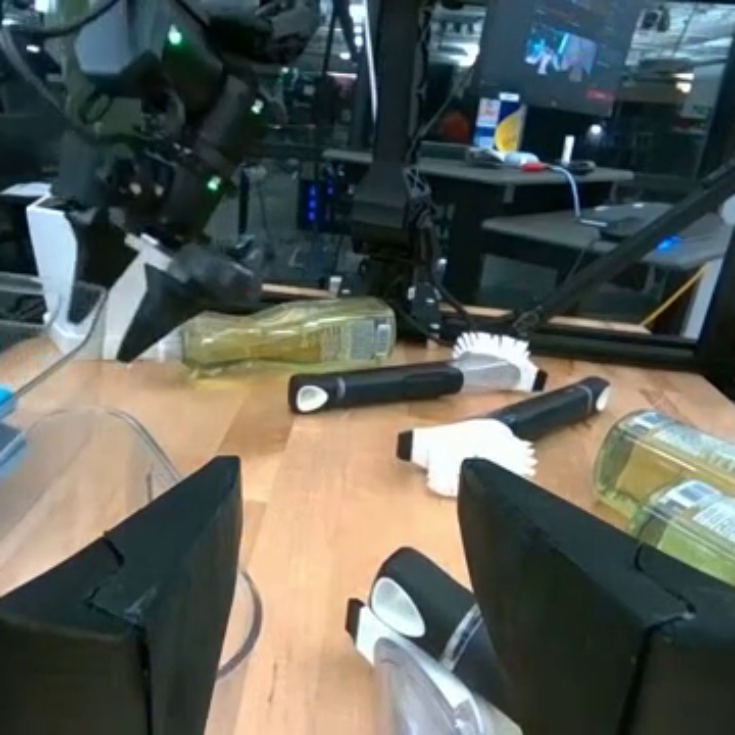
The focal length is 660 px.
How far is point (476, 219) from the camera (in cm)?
145.3
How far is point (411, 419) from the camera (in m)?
0.566
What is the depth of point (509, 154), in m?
1.555
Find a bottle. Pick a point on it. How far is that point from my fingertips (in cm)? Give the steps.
Where the fingertips would meet: pixel (355, 489), depth: about 11.0 cm
Bottle: pixel (317, 335), depth: about 63.6 cm
Ahead = object depth - fingertip depth = 63.6 - 11.0 = 52.6 cm
Right of the fingertips: about 1.2 cm
Down from the fingertips: about -5.5 cm
Distance = sqrt(ahead^2 + right^2 + down^2) = sqrt(52.6^2 + 1.2^2 + (-5.5)^2) = 52.9 cm
